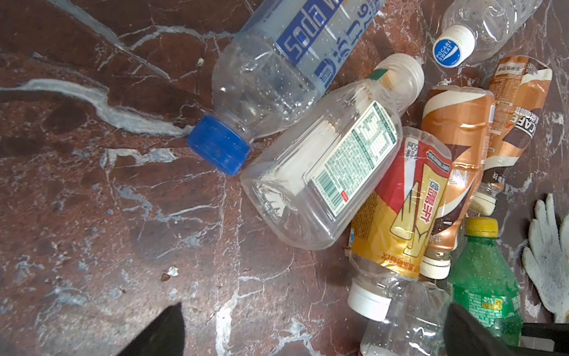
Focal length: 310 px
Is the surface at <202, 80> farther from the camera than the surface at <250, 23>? yes
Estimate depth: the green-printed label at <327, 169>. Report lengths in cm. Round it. 17
